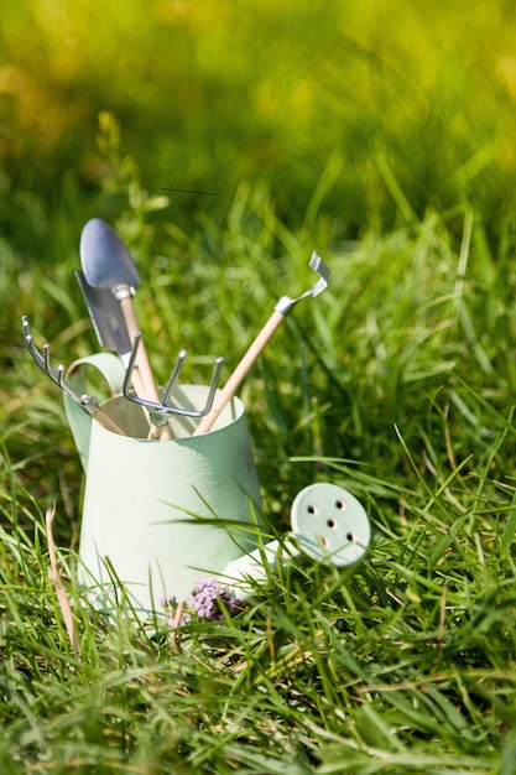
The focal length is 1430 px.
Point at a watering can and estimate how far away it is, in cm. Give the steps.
Position in the image: (188, 504)
Edges: (82, 462), (354, 561)
Span in pixels = √((354 − 82)² + (561 − 462)²) = 289 px
Physical span ≈ 15.7 cm
Depth = focal length × physical span ÷ span in pixels = 1430 × 15.7 ÷ 289 = 77.7 cm
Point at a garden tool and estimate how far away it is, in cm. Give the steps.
Position in the image: (121, 285)
Edges: (92, 218), (166, 436)
Span in pixels = √((166 − 92)² + (436 − 218)²) = 230 px
Physical span ≈ 13.1 cm
Depth = focal length × physical span ÷ span in pixels = 1430 × 13.1 ÷ 230 = 81.4 cm
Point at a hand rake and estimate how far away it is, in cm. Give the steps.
Position in the image: (262, 342)
Edges: (194, 435), (323, 261)
Span in pixels = √((323 − 194)² + (435 − 261)²) = 217 px
Physical span ≈ 11.6 cm
Depth = focal length × physical span ÷ span in pixels = 1430 × 11.6 ÷ 217 = 76.4 cm
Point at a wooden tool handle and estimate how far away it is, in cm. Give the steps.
Position in the image: (142, 365)
Edges: (125, 296), (161, 437)
Span in pixels = √((161 − 125)² + (437 − 296)²) = 146 px
Physical span ≈ 8.2 cm
Depth = focal length × physical span ÷ span in pixels = 1430 × 8.2 ÷ 146 = 80.3 cm
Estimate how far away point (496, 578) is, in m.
0.747
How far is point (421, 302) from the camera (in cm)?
106.9
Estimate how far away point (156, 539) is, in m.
0.770
